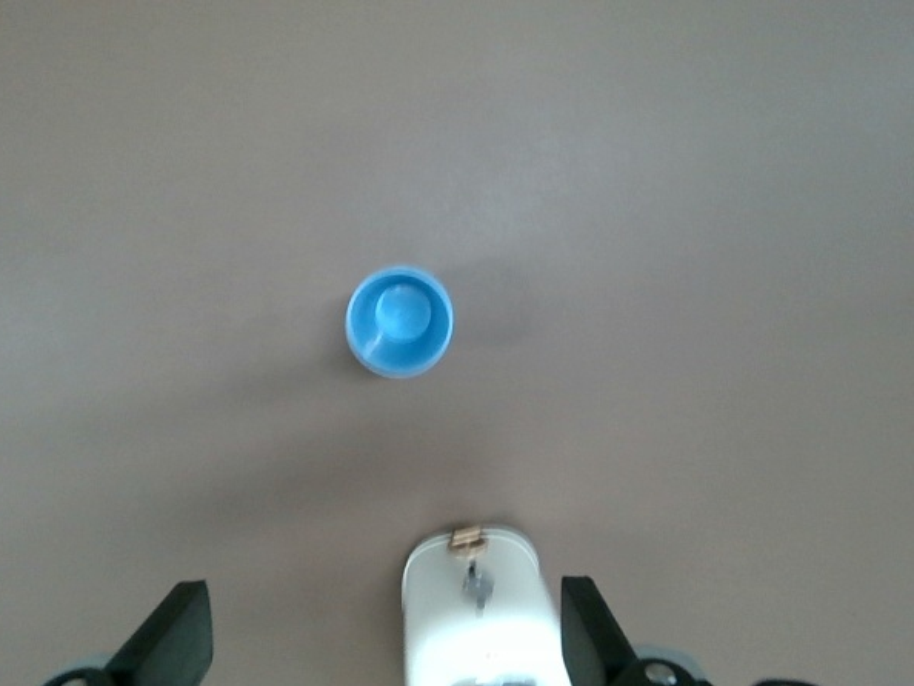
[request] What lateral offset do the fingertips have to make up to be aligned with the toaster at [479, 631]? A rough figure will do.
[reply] right: 5 centimeters
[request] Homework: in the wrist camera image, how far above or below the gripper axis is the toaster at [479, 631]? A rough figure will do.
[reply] down: 17 centimeters
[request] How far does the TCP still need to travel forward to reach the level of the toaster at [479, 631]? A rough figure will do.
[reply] approx. 26 centimeters
